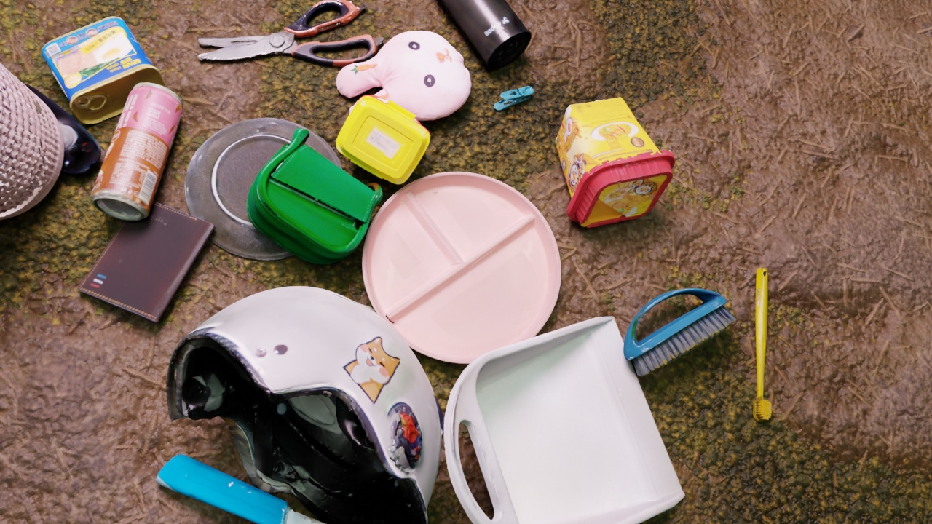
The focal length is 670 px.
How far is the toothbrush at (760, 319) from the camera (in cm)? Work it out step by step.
Edges: (762, 267), (761, 422)
Actual size across the line of sight ≈ 18.7 cm
Apparent size = sqrt((762 - 761)^2 + (422 - 267)^2) = 155 px
Depth = focal length * actual size / apparent size = 670 * 18.7 / 155 = 80.8 cm
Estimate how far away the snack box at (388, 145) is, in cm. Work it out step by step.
Edges: (346, 118), (420, 160)
Actual size across the line of sight ≈ 9.7 cm
Apparent size = sqrt((420 - 346)^2 + (160 - 118)^2) = 85 px
Depth = focal length * actual size / apparent size = 670 * 9.7 / 85 = 76.5 cm
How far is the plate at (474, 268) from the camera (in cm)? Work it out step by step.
Edges: (361, 268), (561, 268)
Actual size across the line of sight ≈ 23.1 cm
Apparent size = 561 - 361 = 200 px
Depth = focal length * actual size / apparent size = 670 * 23.1 / 200 = 77.4 cm
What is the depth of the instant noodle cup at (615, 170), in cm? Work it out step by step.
Edges: (615, 97), (615, 222)
Actual size across the line of sight ≈ 15.0 cm
Apparent size = 222 - 97 = 125 px
Depth = focal length * actual size / apparent size = 670 * 15.0 / 125 = 80.4 cm
